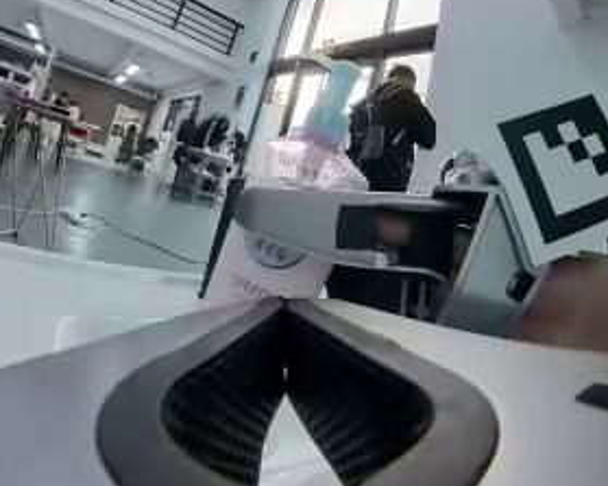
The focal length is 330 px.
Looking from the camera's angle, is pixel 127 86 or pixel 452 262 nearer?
pixel 452 262

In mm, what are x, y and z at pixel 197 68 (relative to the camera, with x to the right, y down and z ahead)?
(-2015, -3172, 5334)

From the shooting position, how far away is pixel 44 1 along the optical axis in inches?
132.29

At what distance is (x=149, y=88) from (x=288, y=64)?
161.18 inches

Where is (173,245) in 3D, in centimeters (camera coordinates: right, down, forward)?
(-91.5, 4.4, 227.7)

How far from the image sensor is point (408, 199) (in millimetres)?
140

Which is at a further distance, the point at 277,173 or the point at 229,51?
the point at 229,51

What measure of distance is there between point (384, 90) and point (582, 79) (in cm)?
150.1

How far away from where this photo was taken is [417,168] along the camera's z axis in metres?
2.798

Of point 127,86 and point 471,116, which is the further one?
point 127,86

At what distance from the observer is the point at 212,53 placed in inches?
208.56

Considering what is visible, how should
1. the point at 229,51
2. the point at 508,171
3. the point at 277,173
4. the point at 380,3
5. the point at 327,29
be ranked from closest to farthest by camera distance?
the point at 508,171
the point at 277,173
the point at 380,3
the point at 327,29
the point at 229,51

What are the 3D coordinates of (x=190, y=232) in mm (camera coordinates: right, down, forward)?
(-978, -67, 2816)

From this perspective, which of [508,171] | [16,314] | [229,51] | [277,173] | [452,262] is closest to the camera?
[508,171]

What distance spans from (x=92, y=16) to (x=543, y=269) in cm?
631.9

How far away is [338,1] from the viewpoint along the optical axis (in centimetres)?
410.9

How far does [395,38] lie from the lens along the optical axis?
10.628 ft

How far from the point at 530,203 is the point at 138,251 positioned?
207.4cm

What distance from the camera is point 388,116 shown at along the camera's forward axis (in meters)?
1.820

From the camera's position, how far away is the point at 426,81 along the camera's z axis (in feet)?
10.091

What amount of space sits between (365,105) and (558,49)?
1642 millimetres

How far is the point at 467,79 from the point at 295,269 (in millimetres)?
2967

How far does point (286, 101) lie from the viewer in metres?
4.698
